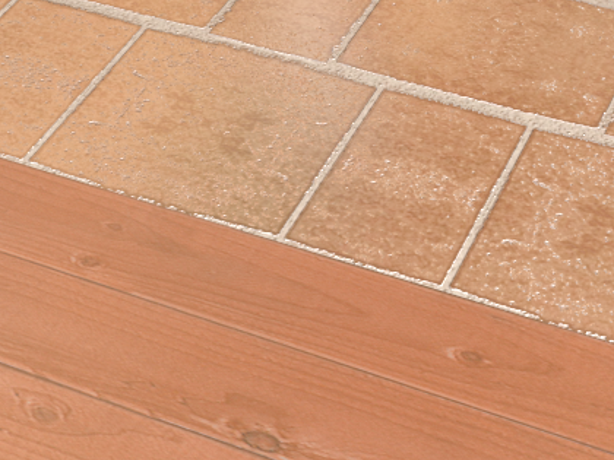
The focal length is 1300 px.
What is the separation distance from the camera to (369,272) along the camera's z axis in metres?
2.13

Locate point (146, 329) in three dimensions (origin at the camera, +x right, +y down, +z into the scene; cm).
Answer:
(-25, 16, 210)

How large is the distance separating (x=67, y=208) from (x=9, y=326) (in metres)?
0.26

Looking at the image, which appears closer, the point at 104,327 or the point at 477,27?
the point at 104,327

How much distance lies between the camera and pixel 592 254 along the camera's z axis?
82.7 inches

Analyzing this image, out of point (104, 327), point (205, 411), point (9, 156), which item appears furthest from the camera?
point (9, 156)

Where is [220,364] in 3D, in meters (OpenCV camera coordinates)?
(-0.13, 0.21, 2.04)

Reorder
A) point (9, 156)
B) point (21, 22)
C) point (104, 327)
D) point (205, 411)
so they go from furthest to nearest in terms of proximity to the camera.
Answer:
point (21, 22) → point (9, 156) → point (104, 327) → point (205, 411)

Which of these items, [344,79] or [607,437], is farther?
[344,79]

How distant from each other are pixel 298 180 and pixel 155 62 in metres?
0.45

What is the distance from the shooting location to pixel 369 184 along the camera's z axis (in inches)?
89.2

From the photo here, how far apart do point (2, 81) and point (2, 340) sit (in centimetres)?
64

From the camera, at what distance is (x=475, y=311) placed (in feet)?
6.72

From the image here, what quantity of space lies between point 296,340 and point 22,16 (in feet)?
3.42

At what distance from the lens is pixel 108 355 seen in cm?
208

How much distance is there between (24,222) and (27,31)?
0.53 metres

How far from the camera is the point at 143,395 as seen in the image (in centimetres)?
202

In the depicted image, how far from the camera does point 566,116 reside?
233 cm

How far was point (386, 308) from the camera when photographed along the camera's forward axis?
2074mm

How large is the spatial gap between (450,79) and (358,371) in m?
0.69

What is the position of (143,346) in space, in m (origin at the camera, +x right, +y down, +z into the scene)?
(-0.25, 0.18, 2.08)

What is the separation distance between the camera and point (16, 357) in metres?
2.10

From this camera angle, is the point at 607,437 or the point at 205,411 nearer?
the point at 607,437
